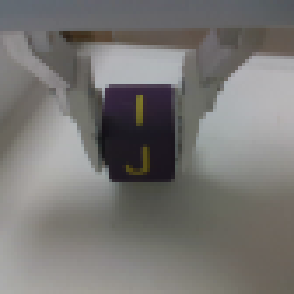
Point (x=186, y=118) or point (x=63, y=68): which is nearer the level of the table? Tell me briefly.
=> It's point (x=186, y=118).
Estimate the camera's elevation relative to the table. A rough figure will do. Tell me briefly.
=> It's 15 centimetres up.
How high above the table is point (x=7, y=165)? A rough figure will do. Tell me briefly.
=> It's 0 centimetres up.
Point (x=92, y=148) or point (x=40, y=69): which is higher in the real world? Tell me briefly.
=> It's point (x=40, y=69).
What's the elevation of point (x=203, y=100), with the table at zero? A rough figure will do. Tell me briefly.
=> Its height is 5 centimetres.
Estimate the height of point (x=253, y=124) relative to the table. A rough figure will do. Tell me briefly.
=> Its height is 0 centimetres.
